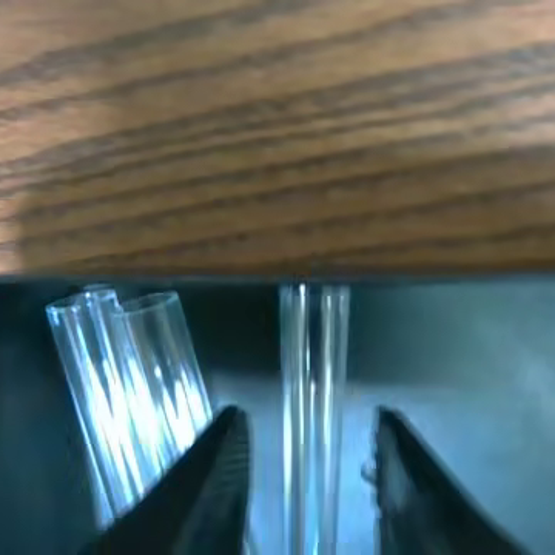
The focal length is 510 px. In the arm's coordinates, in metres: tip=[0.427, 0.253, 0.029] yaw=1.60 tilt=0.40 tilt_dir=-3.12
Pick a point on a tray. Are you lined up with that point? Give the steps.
Tray: at (543, 386)
Going straight down, the gripper lands at: (324, 361)
Gap right in the image: about 0.059 m
Gap up in the image: about -0.008 m
Image right, in the arm's axes = (cos(yaw), sin(yaw)) = (cos(1.60), sin(1.60)) = (-0.029, 1.000)
Image up, in the arm's axes = (-sin(yaw), cos(yaw)) = (-1.000, -0.029)
Move = gap right * image right + gap up * image up = 0.059 * (-0.029, 1.000) + (-0.008) * (-1.000, -0.029) = (0.006, 0.059) m
New position = tip + move = (0.427, 0.253) + (0.006, 0.059) = (0.433, 0.312) m
Length of the move = sqrt(0.006^2 + 0.059^2) = 0.059 m
Lined up (within 0.02 m)? 0.059 >= 0.02, so no
